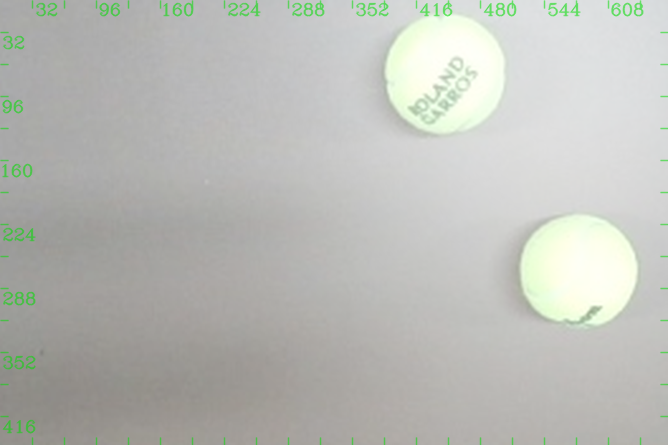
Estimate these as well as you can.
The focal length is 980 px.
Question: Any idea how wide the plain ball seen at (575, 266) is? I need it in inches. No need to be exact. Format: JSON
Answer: {"result_in": 3}

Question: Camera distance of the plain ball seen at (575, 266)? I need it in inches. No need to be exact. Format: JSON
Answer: {"result_in": 22}

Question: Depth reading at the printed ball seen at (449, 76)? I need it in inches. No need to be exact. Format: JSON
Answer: {"result_in": 21}

